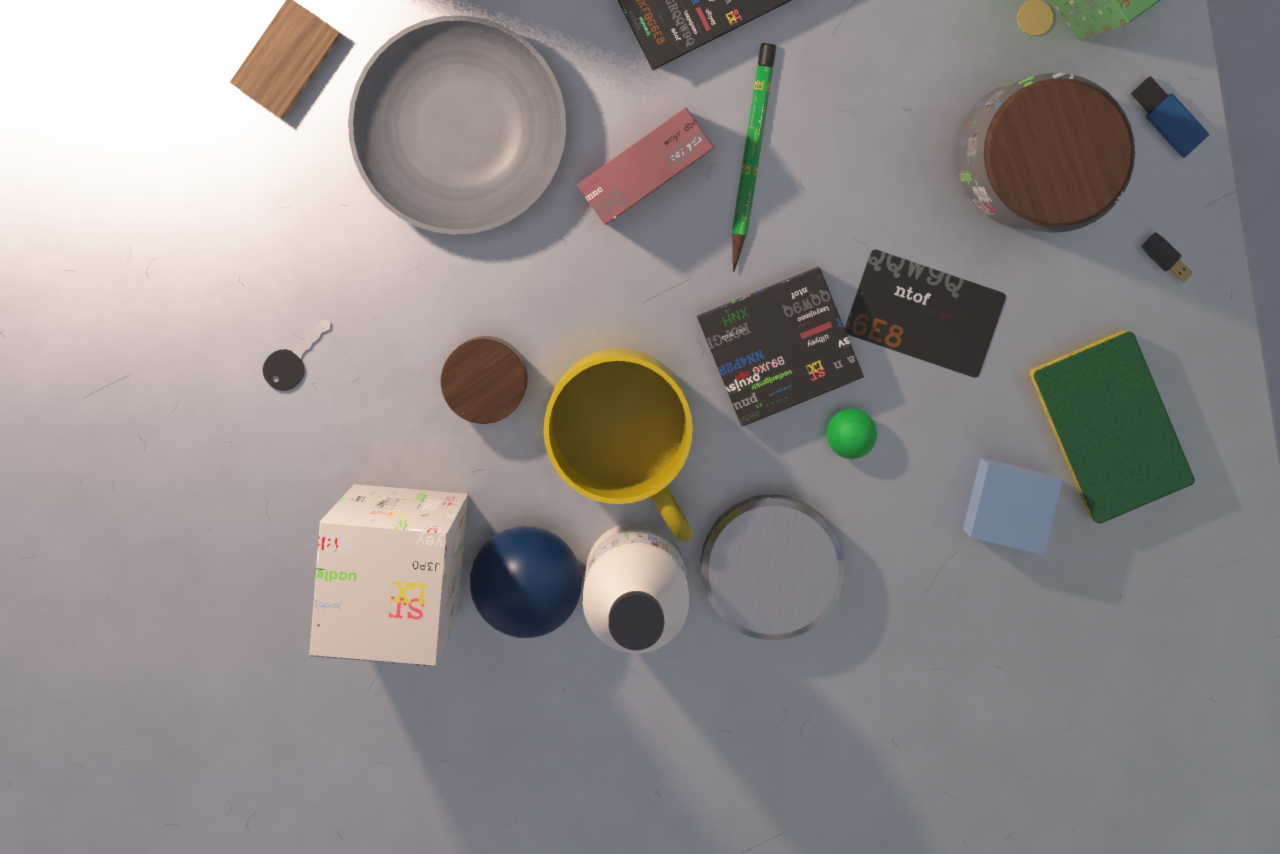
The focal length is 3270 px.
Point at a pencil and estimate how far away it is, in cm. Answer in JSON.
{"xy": [752, 148], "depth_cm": 194.6}
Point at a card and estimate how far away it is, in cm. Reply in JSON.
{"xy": [925, 313], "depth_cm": 196.2}
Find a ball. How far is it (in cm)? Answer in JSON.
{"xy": [525, 581], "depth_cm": 190.7}
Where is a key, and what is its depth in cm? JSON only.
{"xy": [291, 361], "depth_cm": 196.0}
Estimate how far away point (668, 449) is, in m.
1.964
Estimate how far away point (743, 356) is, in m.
1.934
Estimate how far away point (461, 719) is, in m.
1.980
